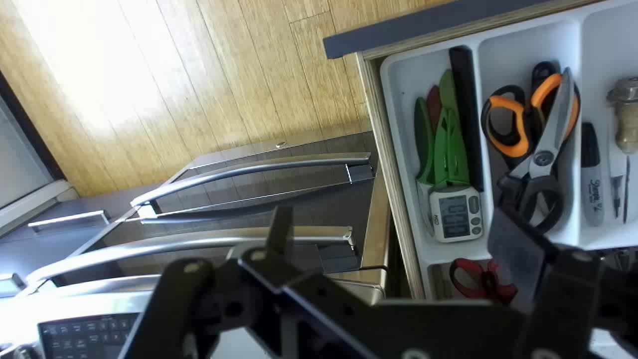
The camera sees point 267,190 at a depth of 36 in.
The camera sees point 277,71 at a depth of 49 in.
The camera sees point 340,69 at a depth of 47 in.
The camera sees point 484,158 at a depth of 17 in.
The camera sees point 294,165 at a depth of 35 in.
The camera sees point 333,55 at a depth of 13 in.
